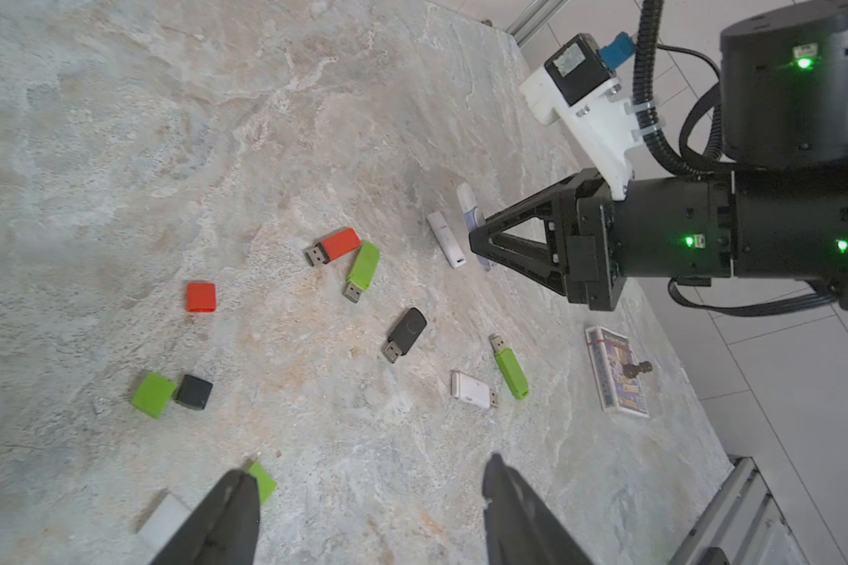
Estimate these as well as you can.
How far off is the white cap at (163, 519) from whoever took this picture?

22.0 cm.

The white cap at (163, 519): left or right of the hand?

Left.

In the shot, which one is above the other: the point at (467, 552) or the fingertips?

The fingertips.

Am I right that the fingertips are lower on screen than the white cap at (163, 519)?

No.

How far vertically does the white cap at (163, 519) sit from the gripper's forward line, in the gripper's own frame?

13.1 cm down.

